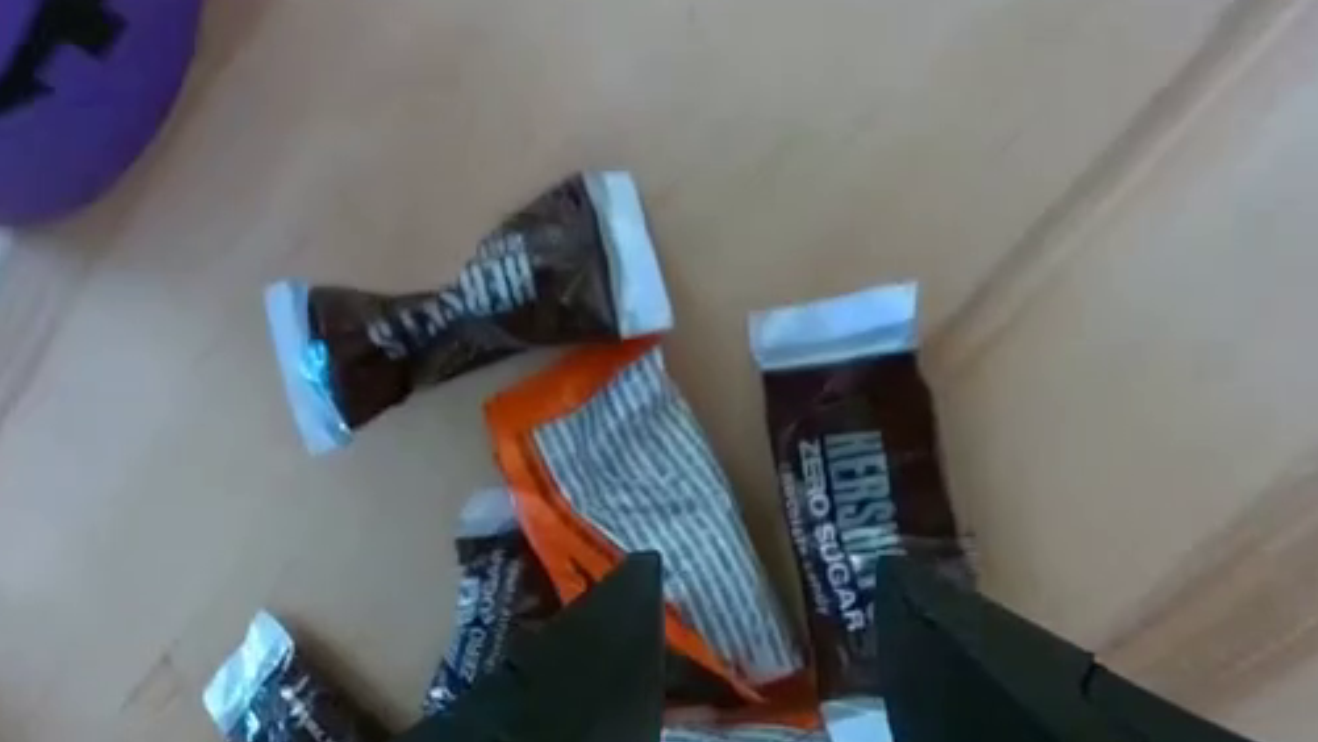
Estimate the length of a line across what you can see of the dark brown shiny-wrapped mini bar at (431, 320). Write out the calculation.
Physical size: about 7.1 cm
Edge pixels: (283, 373), (650, 242)
Size in the image = sqrt((650 - 283)^2 + (373 - 242)^2) = 390 px
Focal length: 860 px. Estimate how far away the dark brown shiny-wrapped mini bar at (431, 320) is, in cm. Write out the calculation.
Distance from the camera = focal length * physical size / size in the image = 860 * 7.1 / 390 = 15.7 cm
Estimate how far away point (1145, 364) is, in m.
0.141
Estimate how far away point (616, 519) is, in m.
0.147
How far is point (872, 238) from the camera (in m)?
0.149
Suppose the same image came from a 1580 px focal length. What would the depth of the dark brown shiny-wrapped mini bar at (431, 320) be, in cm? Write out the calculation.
Distance from the camera = focal length * physical size / size in the image = 1580 * 7.1 / 390 = 28.8 cm
